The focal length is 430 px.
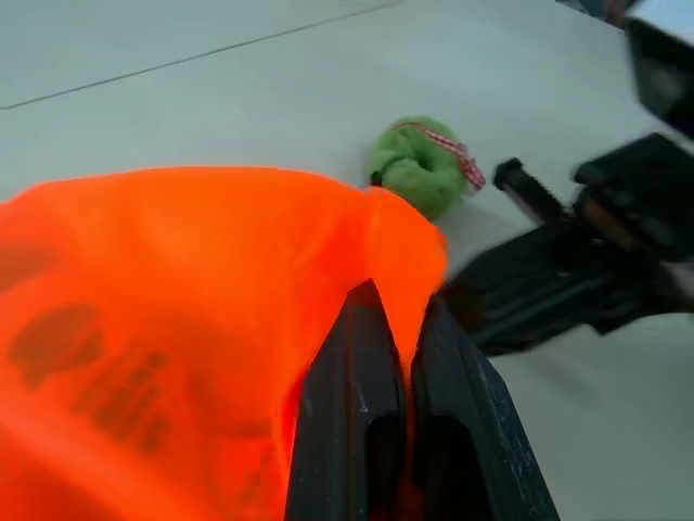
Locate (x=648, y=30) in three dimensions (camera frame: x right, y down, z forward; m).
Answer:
(0.070, -0.053, 0.097)

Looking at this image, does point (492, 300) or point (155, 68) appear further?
point (155, 68)

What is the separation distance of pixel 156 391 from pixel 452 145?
18.2cm

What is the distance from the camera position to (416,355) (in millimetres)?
69

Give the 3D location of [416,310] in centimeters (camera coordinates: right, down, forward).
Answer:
(1.2, 0.8, 7.4)

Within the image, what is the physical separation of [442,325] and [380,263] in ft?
0.062

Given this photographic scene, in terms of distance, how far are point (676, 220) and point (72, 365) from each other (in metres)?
0.175

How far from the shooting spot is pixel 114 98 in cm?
24.4

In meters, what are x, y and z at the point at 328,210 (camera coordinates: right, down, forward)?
(-0.005, -0.013, 0.110)

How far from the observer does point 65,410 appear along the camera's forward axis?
115mm

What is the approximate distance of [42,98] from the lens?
9.15 inches

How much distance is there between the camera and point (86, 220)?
5.74 inches

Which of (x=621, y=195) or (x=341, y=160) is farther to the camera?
(x=341, y=160)

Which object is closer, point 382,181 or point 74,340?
point 74,340

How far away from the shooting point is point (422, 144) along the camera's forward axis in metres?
0.232

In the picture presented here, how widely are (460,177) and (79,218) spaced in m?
0.174

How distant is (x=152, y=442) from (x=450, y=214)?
17.9 cm

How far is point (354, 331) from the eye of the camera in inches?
2.83

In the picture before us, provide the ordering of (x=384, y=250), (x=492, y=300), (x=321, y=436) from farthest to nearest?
1. (x=492, y=300)
2. (x=384, y=250)
3. (x=321, y=436)

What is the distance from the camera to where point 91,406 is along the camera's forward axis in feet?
0.388

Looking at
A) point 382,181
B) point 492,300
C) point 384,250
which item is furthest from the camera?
point 382,181

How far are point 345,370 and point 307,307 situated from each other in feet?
0.143

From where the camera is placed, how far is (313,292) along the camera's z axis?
10.8cm
